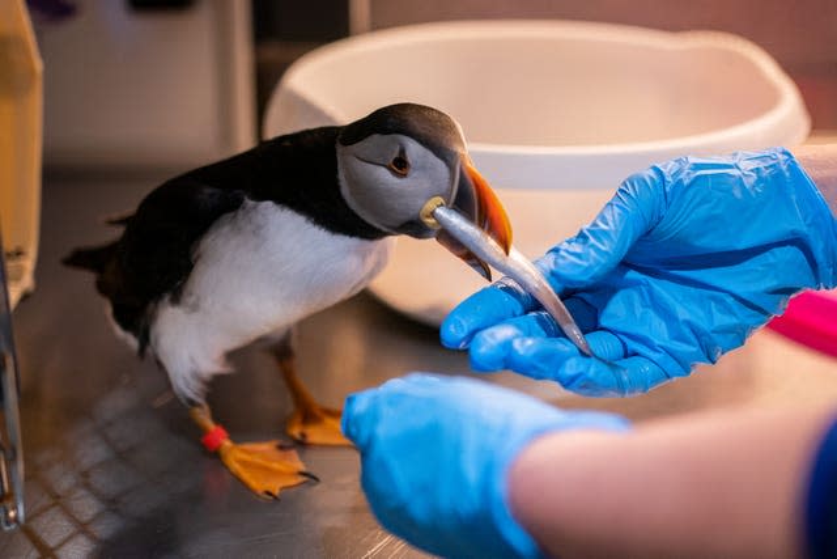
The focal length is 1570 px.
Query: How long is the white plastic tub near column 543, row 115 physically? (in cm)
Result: The maximum extent of the white plastic tub near column 543, row 115 is roughly 37.2 centimeters.
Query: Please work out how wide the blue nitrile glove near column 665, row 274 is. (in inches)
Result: Width-wise, the blue nitrile glove near column 665, row 274 comes in at 3.7 inches.
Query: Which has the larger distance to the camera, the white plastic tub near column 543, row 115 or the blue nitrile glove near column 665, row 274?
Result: Checking the white plastic tub near column 543, row 115 against the blue nitrile glove near column 665, row 274, the farther from the camera turns out to be the white plastic tub.
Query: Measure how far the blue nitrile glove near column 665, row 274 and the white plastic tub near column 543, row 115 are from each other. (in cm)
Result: The Euclidean distance from the blue nitrile glove near column 665, row 274 to the white plastic tub near column 543, row 115 measures 36.2 centimeters.
